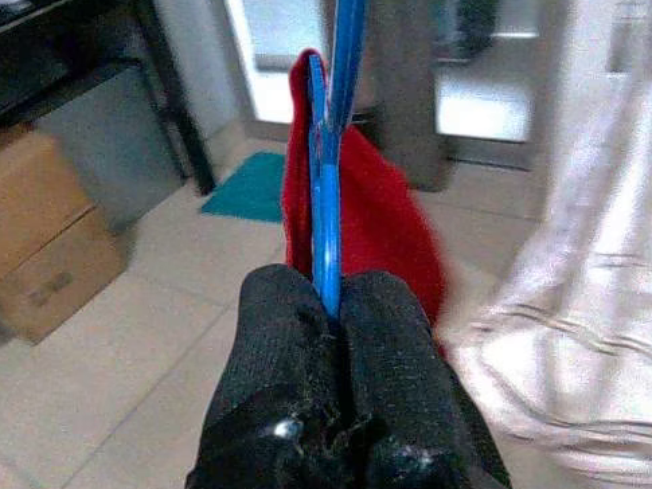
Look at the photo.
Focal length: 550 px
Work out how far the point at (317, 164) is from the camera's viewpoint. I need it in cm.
10.4 centimeters

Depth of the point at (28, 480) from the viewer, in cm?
98.7 centimeters

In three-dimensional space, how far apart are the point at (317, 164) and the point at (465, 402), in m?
0.052 meters

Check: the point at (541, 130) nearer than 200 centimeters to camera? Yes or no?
yes

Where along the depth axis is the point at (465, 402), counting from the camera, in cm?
7.0 centimeters

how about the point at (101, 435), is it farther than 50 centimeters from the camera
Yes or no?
yes

